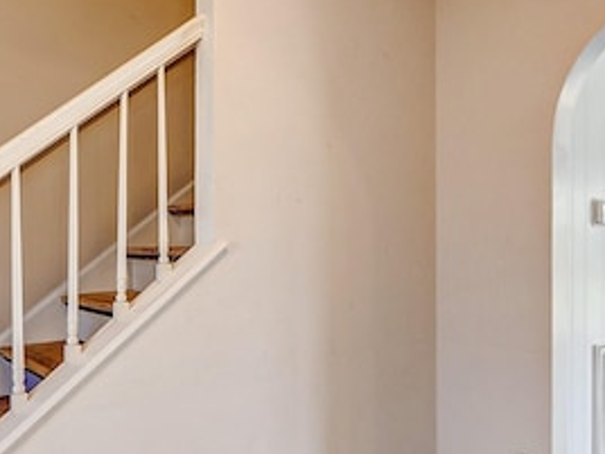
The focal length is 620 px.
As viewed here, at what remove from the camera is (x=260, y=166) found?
212 cm

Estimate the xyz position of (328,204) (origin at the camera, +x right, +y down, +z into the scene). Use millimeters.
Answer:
(107, -79, 2273)

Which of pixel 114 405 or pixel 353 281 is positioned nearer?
pixel 114 405

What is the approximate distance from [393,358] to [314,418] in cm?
41

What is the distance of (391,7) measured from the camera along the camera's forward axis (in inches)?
97.4

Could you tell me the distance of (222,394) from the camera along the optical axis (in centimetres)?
200

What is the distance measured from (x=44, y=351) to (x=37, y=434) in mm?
649

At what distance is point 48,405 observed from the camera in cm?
172

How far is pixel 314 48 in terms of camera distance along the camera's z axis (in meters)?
2.25

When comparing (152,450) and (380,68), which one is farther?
(380,68)

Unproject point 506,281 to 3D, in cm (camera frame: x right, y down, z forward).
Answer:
(78, 21, 227)

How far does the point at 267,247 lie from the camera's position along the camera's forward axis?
2.12m

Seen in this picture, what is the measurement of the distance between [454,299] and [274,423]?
0.88 metres

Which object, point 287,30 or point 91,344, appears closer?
point 91,344

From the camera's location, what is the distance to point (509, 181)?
2.27 m

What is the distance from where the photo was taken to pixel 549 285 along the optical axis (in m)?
2.12

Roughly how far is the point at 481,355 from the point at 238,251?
104 cm

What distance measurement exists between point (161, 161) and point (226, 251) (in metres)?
0.34

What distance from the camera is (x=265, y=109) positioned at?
2.13 metres

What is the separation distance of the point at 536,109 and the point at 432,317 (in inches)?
36.7

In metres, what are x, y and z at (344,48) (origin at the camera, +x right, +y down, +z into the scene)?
(0.17, -0.65, 2.33)
